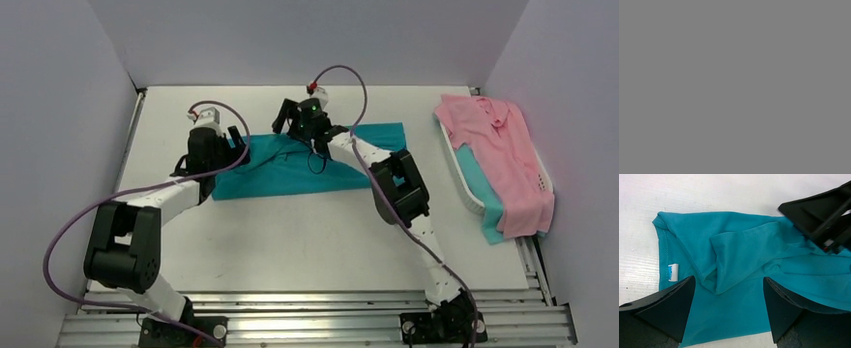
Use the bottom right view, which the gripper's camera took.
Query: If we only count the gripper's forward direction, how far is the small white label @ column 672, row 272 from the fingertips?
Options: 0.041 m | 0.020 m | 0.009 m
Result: 0.041 m
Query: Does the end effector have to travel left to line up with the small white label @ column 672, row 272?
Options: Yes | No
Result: Yes
